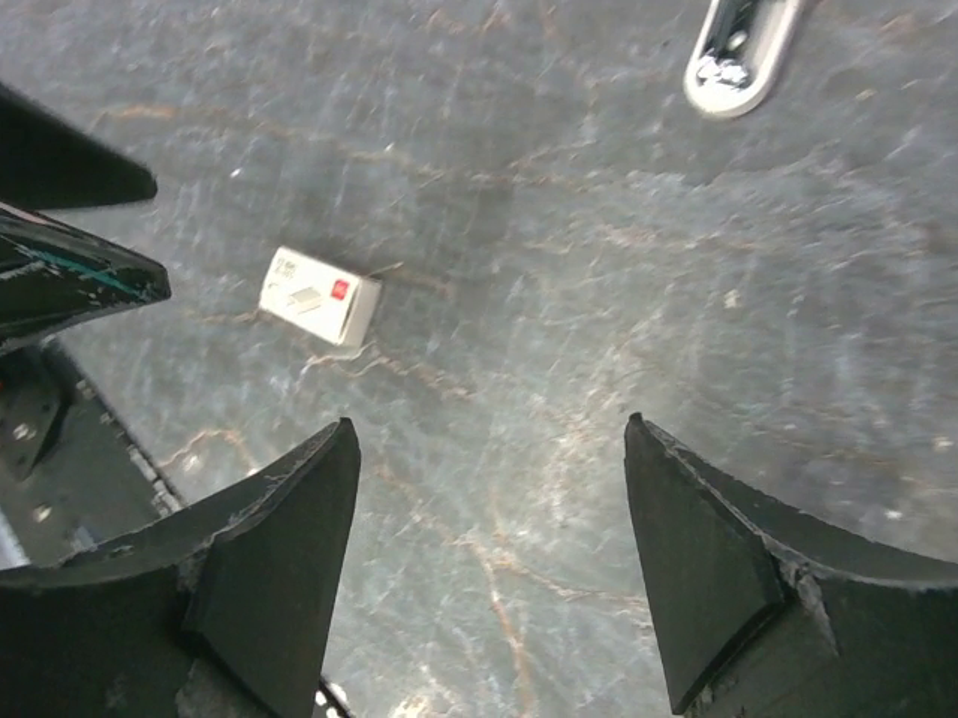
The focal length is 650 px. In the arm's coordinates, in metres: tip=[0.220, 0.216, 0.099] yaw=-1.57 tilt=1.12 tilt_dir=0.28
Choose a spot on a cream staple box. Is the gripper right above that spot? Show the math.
Cream staple box: at (321, 298)
Going straight down, the gripper lands at: (620, 443)
Offset right in the image ≈ -0.127 m
Offset up in the image ≈ 0.064 m
Image right, in the arm's axes = (cos(yaw), sin(yaw)) = (cos(-1.57), sin(-1.57)) = (0.001, -1.000)
Image up, in the arm's axes = (-sin(yaw), cos(yaw)) = (1.000, 0.001)
Move = offset right × image right + offset up × image up = -0.127 × (0.001, -1.000) + 0.064 × (1.000, 0.001) = (0.064, 0.127) m
Goal = tip + move = (0.220, 0.216) + (0.064, 0.127) = (0.284, 0.343) m
Length of the move = √(0.064² + 0.127²) = 0.142 m
Lined up (within 0.02 m)? 0.142 ≥ 0.02, so no
